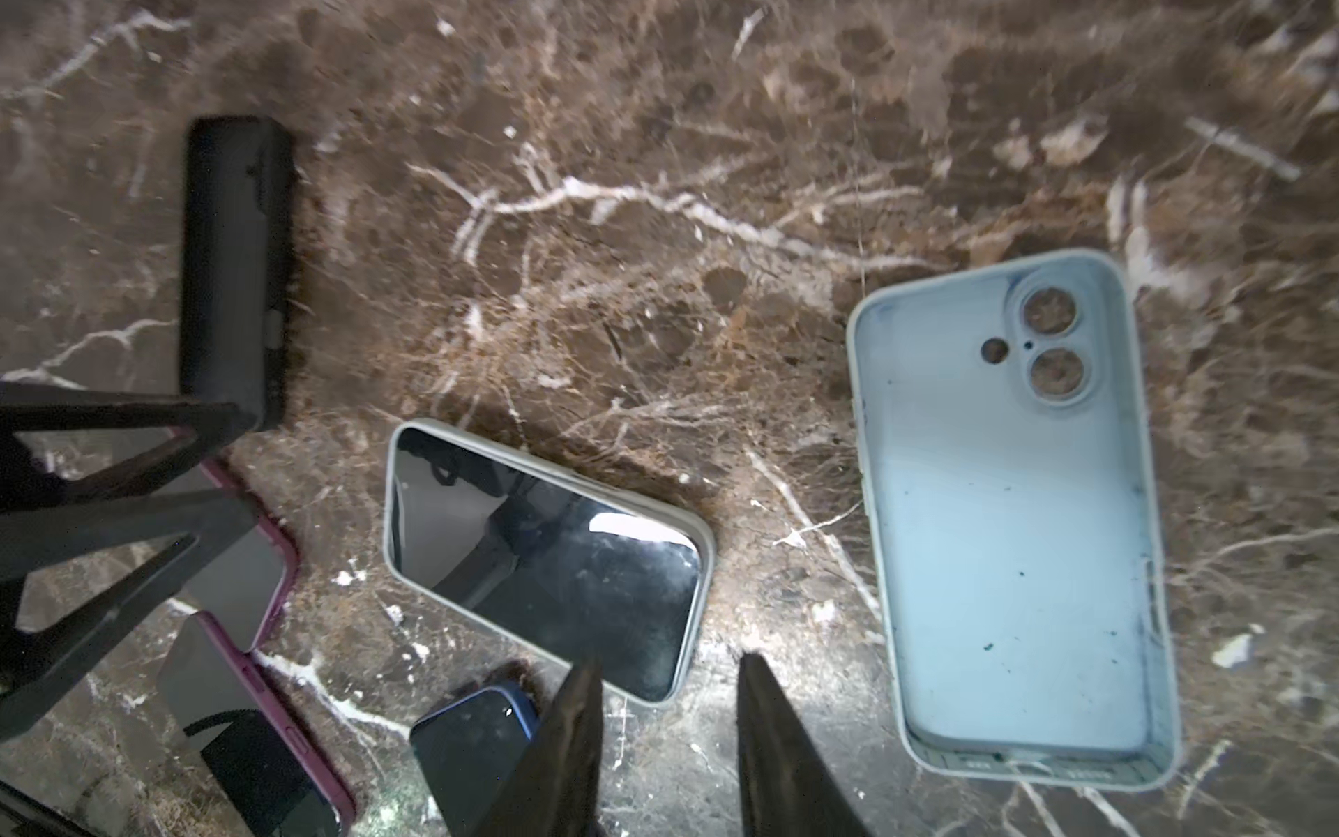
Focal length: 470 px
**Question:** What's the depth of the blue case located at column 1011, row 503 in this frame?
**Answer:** About 14.8 cm.

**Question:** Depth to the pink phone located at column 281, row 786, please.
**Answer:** It's roughly 25.6 cm from the lens.

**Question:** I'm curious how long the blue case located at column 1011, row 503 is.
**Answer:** I make the blue case located at column 1011, row 503 about 15.2 cm.

